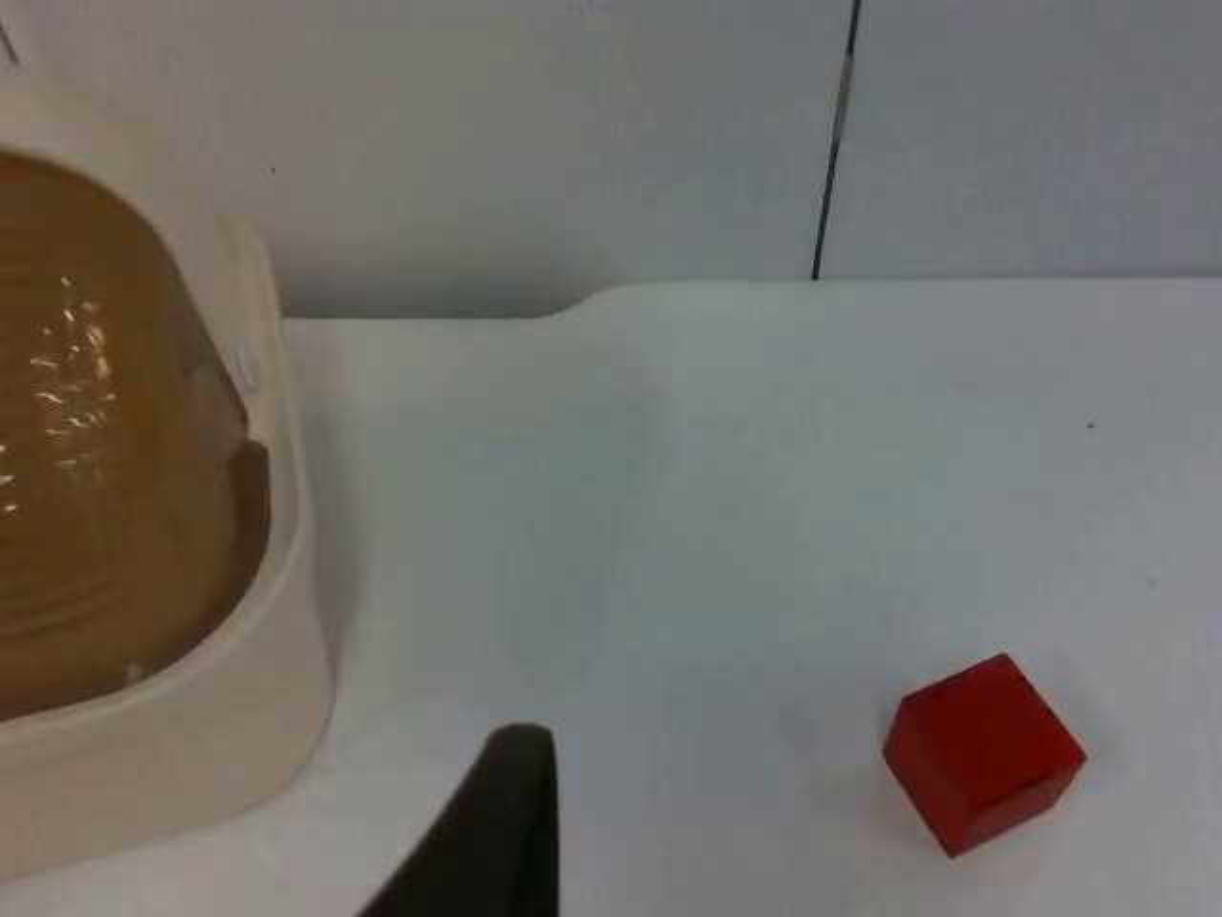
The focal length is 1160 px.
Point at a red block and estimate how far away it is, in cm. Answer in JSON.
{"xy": [980, 751], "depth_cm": 43.8}
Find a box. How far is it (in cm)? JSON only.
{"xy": [172, 728], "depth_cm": 39.6}
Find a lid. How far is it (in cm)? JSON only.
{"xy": [94, 440], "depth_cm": 35.6}
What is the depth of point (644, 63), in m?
0.573
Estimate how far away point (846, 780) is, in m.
0.487
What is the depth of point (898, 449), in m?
0.600
